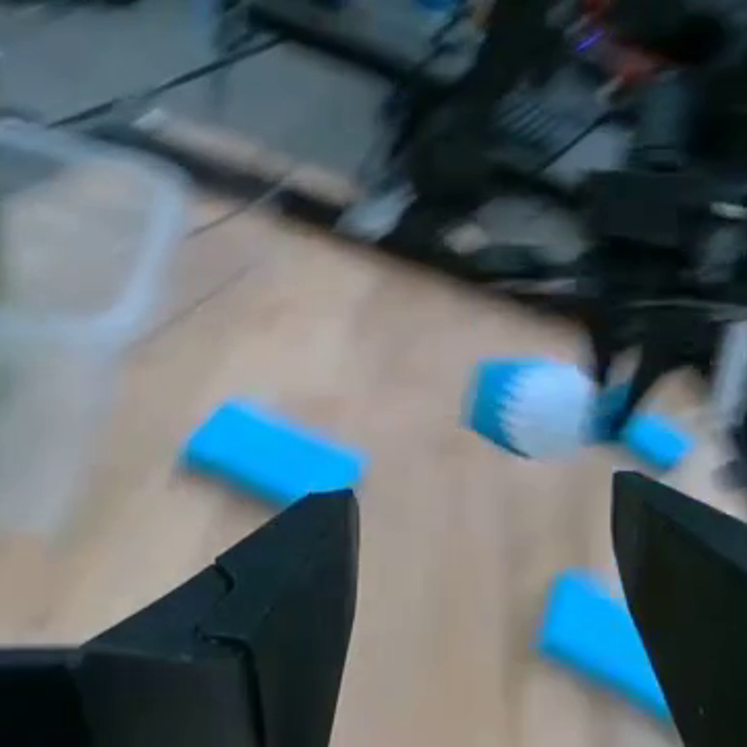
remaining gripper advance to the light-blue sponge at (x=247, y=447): 11 in
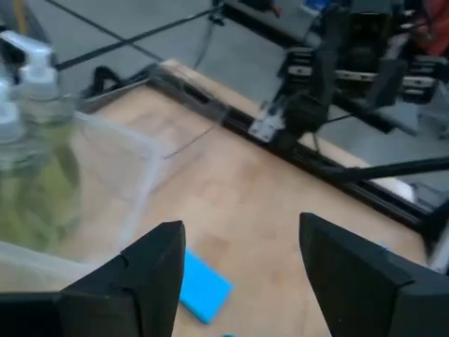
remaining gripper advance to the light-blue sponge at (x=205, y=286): 9 in
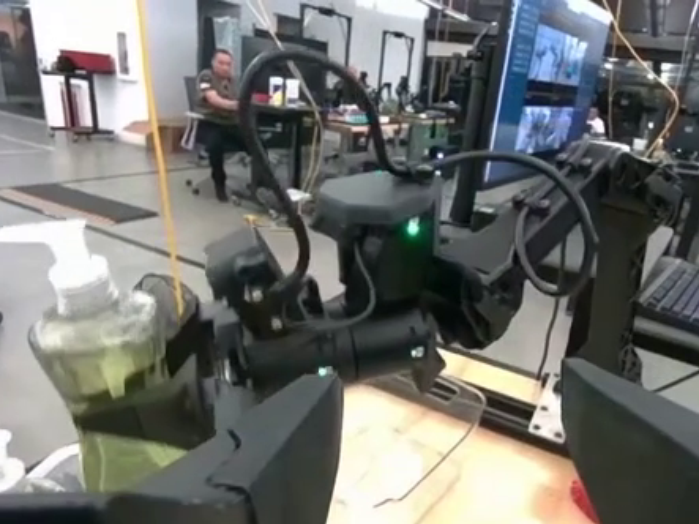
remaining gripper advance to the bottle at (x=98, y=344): 5 in
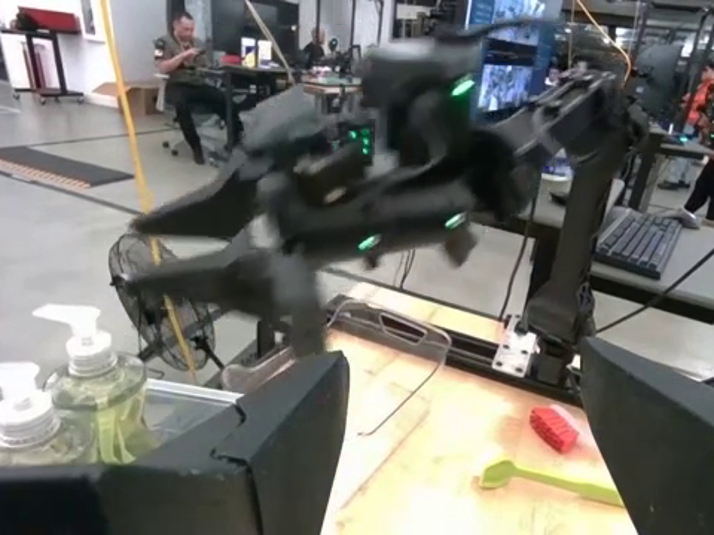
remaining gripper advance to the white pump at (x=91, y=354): 7 in
